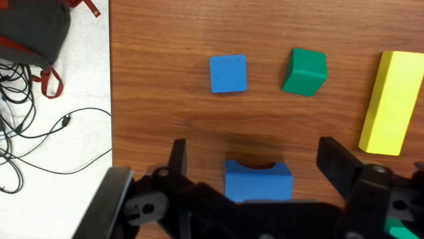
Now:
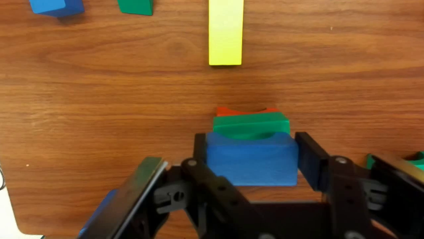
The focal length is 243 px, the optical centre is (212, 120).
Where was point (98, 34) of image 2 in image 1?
[251, 107]
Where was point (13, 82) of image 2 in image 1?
[152, 141]
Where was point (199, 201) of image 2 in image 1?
on the gripper
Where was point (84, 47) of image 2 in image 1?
[233, 118]
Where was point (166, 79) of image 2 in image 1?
[308, 156]
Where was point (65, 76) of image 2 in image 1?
[205, 142]
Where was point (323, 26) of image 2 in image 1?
out of view
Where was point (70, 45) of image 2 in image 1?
[219, 114]
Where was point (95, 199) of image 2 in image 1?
out of view
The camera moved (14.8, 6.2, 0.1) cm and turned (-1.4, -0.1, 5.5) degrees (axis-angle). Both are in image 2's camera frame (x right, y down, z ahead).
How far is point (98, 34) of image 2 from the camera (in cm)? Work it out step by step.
In image 1: (251, 107)
Lens distortion: small
Without the rotation = (251, 107) rotated by (1.4, 0.1, -5.5) degrees = (250, 97)
Parallax in x = 250 - 98 = 152 px
Pixels from centre = 250 - 212 = 38 px
Depth = (focal length × move right - pixels from centre × move ahead) / parallax = (243 × 14.8 - 38 × 0.1) / 152 = (3596.4 - 3.8) / 152 = 3592.6 / 152 = 23.6 cm
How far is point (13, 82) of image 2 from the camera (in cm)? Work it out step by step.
In image 1: (152, 141)
Lens distortion: small
Without the rotation = (152, 141) rotated by (1.4, 0.1, -5.5) degrees = (155, 141)
Parallax in x = 155 - 13 = 142 px
Pixels from centre = 155 - 212 = -57 px
Depth = (focal length × move right - pixels from centre × move ahead) / parallax = (243 × 14.8 - (-57) × 0.1) / 142 = (3596.4 - (-5.7)) / 142 = 3602.1 / 142 = 25.4 cm
